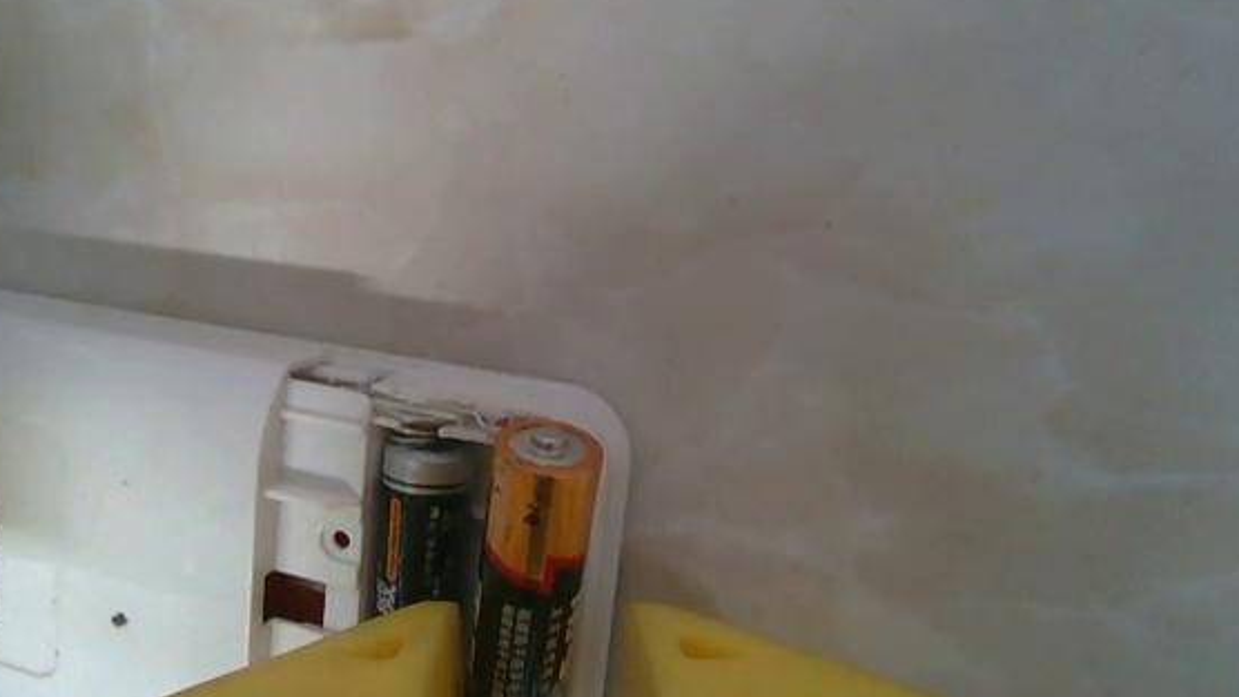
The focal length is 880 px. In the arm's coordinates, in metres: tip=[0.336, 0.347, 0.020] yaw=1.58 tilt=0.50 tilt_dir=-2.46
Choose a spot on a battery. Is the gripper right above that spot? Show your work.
Battery: at (533, 595)
Where the gripper would land: (543, 645)
Gap right in the image ≈ 0.001 m
Gap up in the image ≈ 0.008 m
Image right, in the arm's axes = (cos(yaw), sin(yaw)) = (cos(1.58), sin(1.58)) = (-0.009, 1.000)
Image up, in the arm's axes = (-sin(yaw), cos(yaw)) = (-1.000, -0.009)
Move = gap right × image right + gap up × image up = 0.001 × (-0.009, 1.000) + 0.008 × (-1.000, -0.009) = (-0.008, 0.001) m
Target = tip + move = (0.336, 0.347) + (-0.008, 0.001) = (0.328, 0.348) m
Distance to move = √((-0.008)² + 0.001²) = 0.008 m
Lined up (within 0.02 m)? 0.008 < 0.02, so yes
